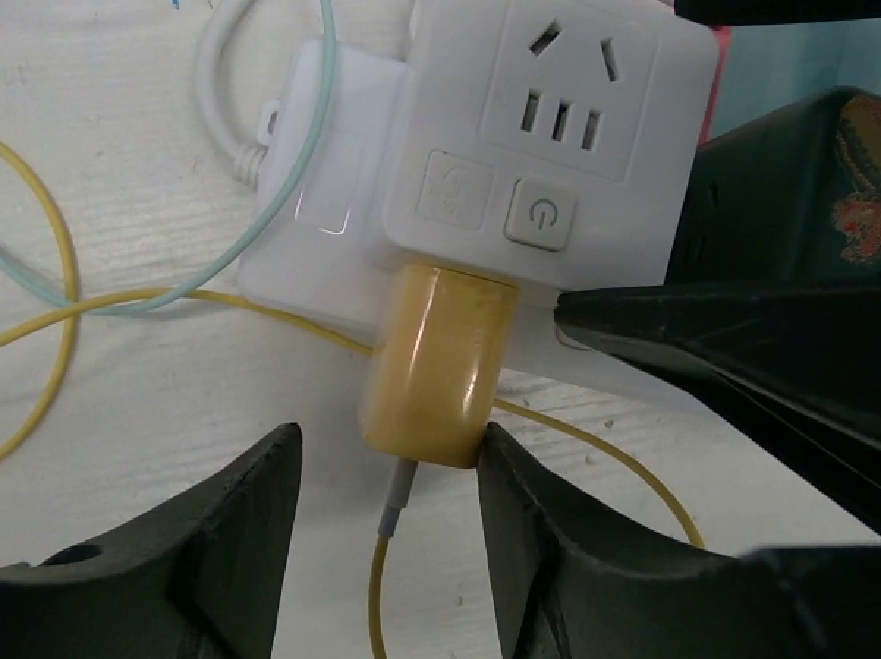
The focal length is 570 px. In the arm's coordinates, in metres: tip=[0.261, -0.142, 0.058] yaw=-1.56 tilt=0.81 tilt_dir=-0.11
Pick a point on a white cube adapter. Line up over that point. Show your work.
White cube adapter: at (559, 114)
Where the gripper would land: (389, 432)
Gap right in the image ~ 0.032 m
Gap up in the image ~ 0.072 m
Image right, in the arm's axes = (cos(yaw), sin(yaw)) = (cos(-1.56), sin(-1.56)) = (0.011, -1.000)
Image up, in the arm's axes = (-sin(yaw), cos(yaw)) = (1.000, 0.011)
Move = gap right * image right + gap up * image up = 0.032 * (0.011, -1.000) + 0.072 * (1.000, 0.011) = (0.072, -0.031) m
New position = tip + move = (0.261, -0.142) + (0.072, -0.031) = (0.333, -0.173) m
Distance to move = sqrt(0.072**2 + (-0.031)**2) = 0.078 m
Lined up to begin with (within 0.02 m)? 0.078 >= 0.02, so no
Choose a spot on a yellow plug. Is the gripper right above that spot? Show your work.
Yellow plug: at (434, 363)
Where the gripper would land: (389, 432)
Gap right in the image ~ 0.008 m
Gap up in the image ~ 0.020 m
Image right, in the arm's axes = (cos(yaw), sin(yaw)) = (cos(-1.56), sin(-1.56)) = (0.011, -1.000)
Image up, in the arm's axes = (-sin(yaw), cos(yaw)) = (1.000, 0.011)
Move = gap right * image right + gap up * image up = 0.008 * (0.011, -1.000) + 0.020 * (1.000, 0.011) = (0.020, -0.008) m
New position = tip + move = (0.261, -0.142) + (0.020, -0.008) = (0.281, -0.150) m
Distance to move = sqrt(0.020**2 + (-0.008)**2) = 0.022 m
Lined up (within 0.02 m)? 0.022 >= 0.02, so no
